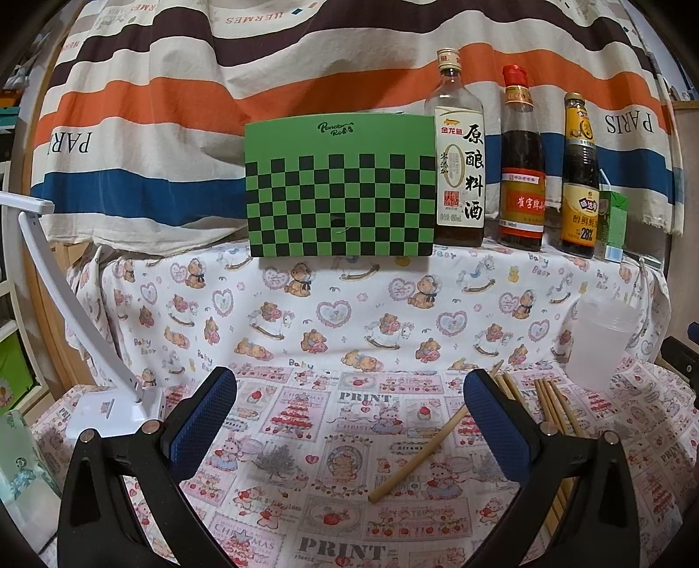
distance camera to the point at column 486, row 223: 0.335 m
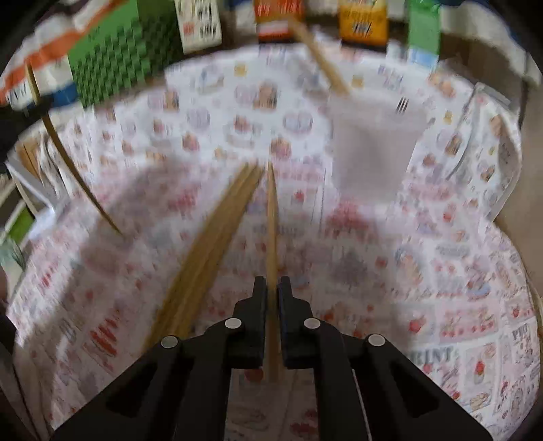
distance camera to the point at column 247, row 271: 0.157 m
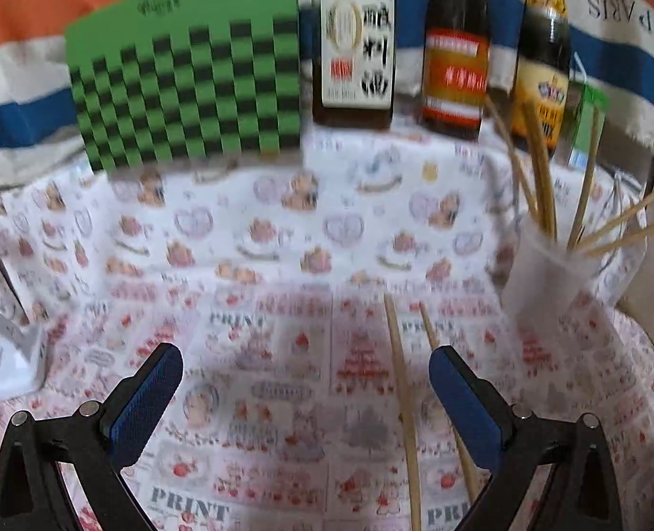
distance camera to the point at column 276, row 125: 0.177 m
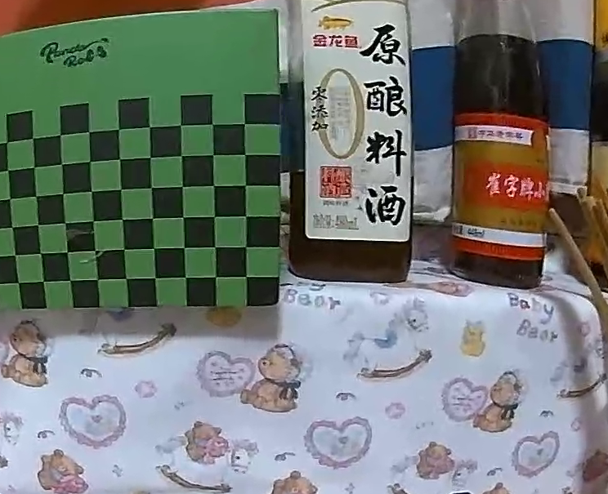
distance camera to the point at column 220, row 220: 0.214 m
